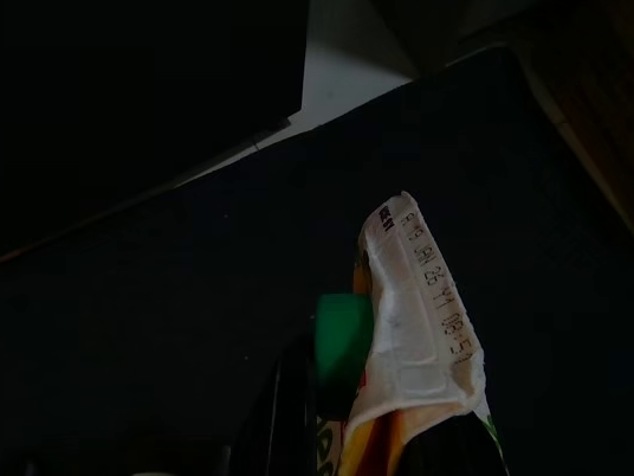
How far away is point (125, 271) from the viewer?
68.4 centimetres

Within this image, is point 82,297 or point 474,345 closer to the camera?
point 474,345

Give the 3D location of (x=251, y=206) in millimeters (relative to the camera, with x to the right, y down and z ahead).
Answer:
(-100, -47, 729)

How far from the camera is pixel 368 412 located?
0.241ft

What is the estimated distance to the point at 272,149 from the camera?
0.759 m

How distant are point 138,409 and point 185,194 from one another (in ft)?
1.021

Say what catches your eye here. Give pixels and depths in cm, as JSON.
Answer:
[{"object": "food pouch", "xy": [420, 373], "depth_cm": 7.5}]

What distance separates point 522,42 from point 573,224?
1.089 ft

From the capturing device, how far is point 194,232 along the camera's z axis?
2.327 ft

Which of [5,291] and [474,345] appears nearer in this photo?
[474,345]

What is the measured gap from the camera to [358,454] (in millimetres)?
76

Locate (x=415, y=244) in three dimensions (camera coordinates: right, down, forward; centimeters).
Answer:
(2.1, 0.1, 10.3)

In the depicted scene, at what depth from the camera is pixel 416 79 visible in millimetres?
829

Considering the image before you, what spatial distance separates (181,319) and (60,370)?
0.172 meters

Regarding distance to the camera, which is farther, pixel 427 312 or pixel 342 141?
pixel 342 141

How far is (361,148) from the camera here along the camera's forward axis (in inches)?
30.46

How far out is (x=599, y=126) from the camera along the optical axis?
0.744 m

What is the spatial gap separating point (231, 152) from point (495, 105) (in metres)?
0.447
